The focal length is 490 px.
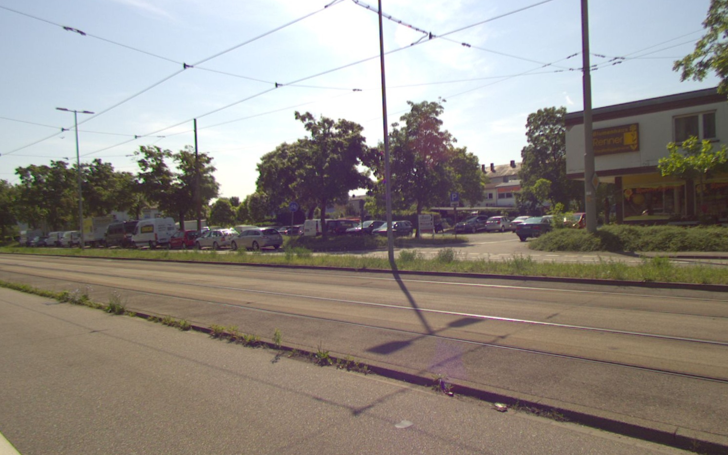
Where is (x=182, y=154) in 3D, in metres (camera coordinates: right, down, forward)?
(-16.60, -6.49, 45.80)

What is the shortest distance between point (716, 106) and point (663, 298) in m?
19.7

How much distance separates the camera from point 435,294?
987 centimetres

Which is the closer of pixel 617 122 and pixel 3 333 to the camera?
pixel 3 333

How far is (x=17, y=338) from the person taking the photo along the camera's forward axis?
302 inches

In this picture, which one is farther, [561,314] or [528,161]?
[528,161]

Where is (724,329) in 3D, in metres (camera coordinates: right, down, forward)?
(4.48, 1.23, 5.91)

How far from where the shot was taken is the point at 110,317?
953 cm

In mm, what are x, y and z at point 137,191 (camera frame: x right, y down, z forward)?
(-20235, -3122, 44957)

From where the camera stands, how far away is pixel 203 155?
4793 cm

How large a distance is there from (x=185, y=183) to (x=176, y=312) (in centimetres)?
3808

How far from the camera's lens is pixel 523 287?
1041 centimetres

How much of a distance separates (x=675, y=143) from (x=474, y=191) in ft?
94.7

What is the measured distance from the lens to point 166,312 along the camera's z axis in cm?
930

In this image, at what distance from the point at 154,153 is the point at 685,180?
42645 mm

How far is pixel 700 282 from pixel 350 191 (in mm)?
25746

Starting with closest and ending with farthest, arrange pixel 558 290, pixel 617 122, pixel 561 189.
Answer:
pixel 558 290
pixel 617 122
pixel 561 189

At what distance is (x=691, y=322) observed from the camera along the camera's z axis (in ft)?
20.8

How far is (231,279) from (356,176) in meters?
18.3

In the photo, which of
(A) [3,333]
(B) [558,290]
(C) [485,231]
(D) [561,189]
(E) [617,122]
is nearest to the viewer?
(A) [3,333]

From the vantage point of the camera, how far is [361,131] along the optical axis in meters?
33.5

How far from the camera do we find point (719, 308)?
7040 mm

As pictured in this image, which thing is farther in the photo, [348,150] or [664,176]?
[348,150]
